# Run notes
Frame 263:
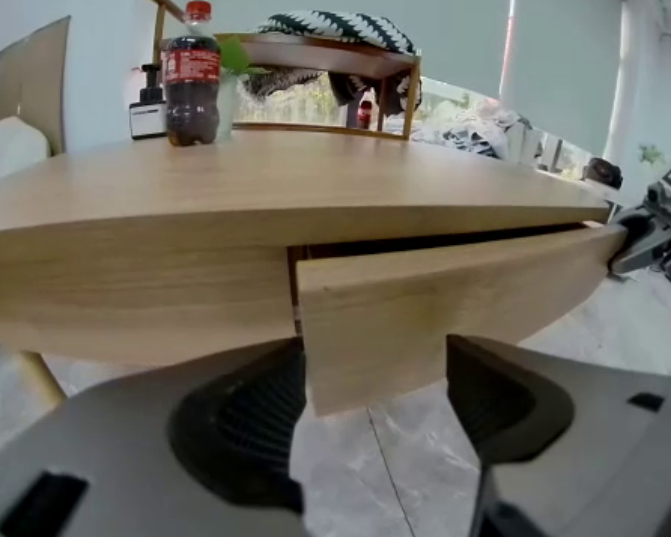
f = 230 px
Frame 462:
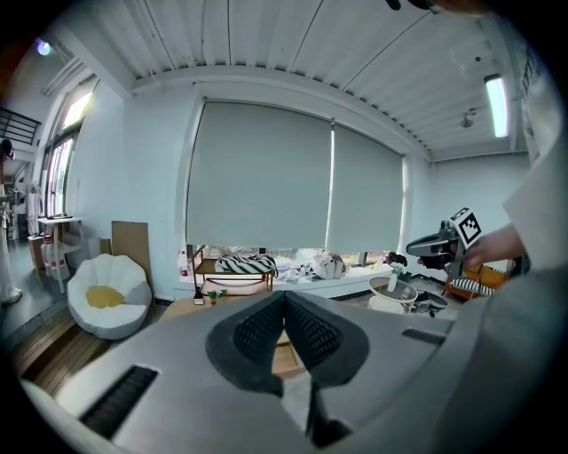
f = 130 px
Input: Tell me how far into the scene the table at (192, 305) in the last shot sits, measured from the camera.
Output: about 817 millimetres
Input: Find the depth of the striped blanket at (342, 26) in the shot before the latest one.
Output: about 326 millimetres
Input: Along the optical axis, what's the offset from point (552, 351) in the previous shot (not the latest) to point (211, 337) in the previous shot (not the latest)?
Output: about -321 millimetres
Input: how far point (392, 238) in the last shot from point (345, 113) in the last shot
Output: about 2297 millimetres
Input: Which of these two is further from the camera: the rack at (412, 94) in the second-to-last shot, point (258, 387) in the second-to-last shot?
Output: the rack at (412, 94) in the second-to-last shot
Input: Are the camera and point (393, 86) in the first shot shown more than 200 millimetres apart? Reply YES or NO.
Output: YES
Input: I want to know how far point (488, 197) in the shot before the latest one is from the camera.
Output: about 110 millimetres
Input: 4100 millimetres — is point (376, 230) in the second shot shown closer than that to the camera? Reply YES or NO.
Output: YES
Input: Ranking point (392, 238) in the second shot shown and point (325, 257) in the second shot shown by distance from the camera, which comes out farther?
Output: point (392, 238) in the second shot shown
